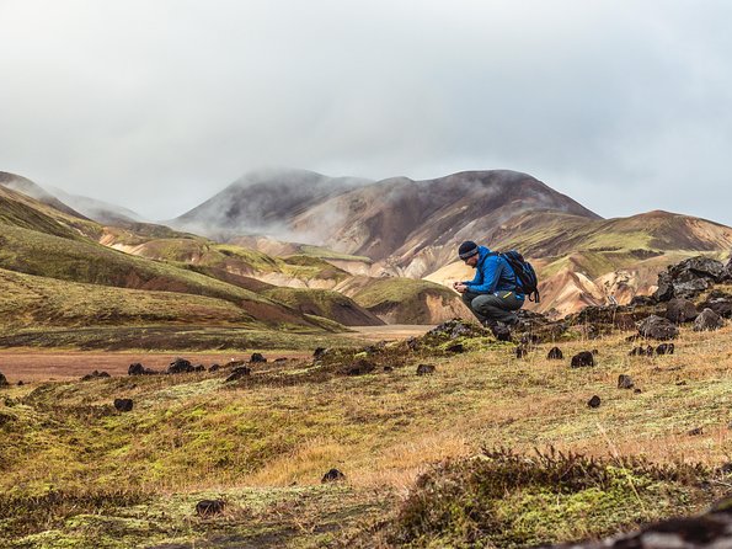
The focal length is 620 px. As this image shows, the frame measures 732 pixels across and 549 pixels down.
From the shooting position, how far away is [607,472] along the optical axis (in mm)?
5540

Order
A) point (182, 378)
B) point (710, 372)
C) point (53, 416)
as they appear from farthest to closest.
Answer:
point (182, 378) > point (53, 416) > point (710, 372)

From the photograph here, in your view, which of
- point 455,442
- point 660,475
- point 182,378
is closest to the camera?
point 660,475

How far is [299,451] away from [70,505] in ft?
23.4

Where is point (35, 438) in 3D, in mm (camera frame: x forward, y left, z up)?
(15737, 8496, -4220)

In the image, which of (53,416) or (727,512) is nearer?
(727,512)

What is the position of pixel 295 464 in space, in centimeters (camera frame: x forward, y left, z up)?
(1384, 158, -428)

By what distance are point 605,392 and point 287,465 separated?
7.84 meters

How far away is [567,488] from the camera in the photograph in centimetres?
539

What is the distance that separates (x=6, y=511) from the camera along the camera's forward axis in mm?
8088

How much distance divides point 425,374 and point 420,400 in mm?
3695

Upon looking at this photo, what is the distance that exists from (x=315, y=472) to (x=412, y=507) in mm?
8072

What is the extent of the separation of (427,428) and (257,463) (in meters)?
4.24

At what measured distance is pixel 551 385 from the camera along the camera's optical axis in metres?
17.0

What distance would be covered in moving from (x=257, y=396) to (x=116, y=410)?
4.99 m

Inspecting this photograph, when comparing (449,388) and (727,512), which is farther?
(449,388)

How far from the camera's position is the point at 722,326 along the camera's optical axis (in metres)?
23.6

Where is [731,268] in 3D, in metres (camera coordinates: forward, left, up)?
(36.91, -21.85, 0.32)

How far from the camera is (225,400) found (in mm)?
19504

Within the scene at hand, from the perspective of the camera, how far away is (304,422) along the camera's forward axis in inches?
666

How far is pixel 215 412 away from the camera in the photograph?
18394 mm

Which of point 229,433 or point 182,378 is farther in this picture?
point 182,378

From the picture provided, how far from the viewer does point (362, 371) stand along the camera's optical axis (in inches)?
917
